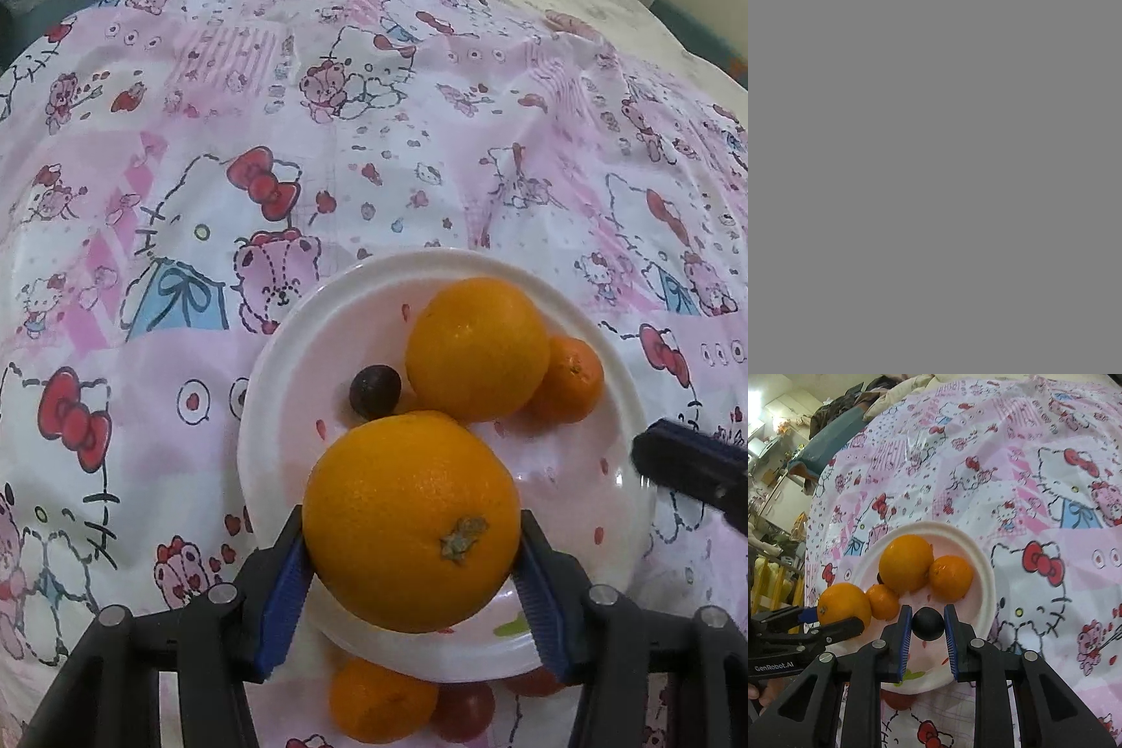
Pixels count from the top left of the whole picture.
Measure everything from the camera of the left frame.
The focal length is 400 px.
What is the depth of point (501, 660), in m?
0.136
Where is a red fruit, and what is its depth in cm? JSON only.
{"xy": [465, 710], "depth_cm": 13.3}
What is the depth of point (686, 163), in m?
0.300
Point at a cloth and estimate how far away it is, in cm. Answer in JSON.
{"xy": [86, 324], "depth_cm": 13.6}
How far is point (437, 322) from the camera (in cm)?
15.1
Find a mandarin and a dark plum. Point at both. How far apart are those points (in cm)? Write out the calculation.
Mandarin: at (571, 379), depth ≈ 17.4 cm
Dark plum: at (375, 390), depth ≈ 16.6 cm
Offset across the image ≈ 8.9 cm
Depth offset = 17.4 - 16.6 = 0.8 cm
Total distance = √(offset across the image² + depth offset²) = √(8.9² + 0.8²) = 8.9 cm
